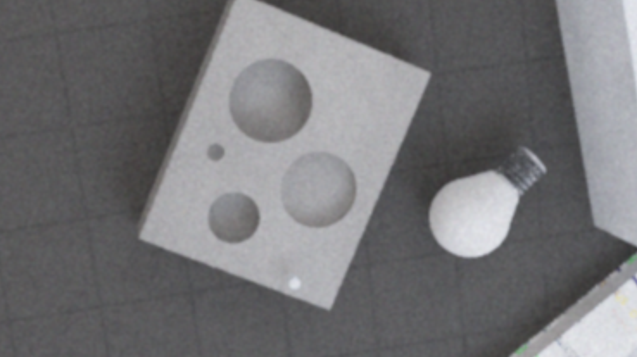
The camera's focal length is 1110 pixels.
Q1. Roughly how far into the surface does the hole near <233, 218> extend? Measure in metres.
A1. 0.011

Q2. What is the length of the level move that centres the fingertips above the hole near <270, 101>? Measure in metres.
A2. 0.043

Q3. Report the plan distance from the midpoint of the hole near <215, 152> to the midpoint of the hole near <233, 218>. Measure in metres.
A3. 0.029

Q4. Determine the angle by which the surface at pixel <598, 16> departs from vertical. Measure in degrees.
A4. 0

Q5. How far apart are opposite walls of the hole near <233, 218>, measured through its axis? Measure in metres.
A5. 0.022

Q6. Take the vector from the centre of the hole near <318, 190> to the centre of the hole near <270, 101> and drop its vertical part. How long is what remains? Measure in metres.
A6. 0.043

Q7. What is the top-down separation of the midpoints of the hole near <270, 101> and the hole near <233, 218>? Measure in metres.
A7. 0.051

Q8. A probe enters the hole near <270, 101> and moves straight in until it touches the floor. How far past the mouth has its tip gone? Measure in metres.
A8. 0.015

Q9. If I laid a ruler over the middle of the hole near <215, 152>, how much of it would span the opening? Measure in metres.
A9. 0.007

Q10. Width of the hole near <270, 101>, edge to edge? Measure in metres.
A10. 0.035

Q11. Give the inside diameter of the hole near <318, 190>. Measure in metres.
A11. 0.033

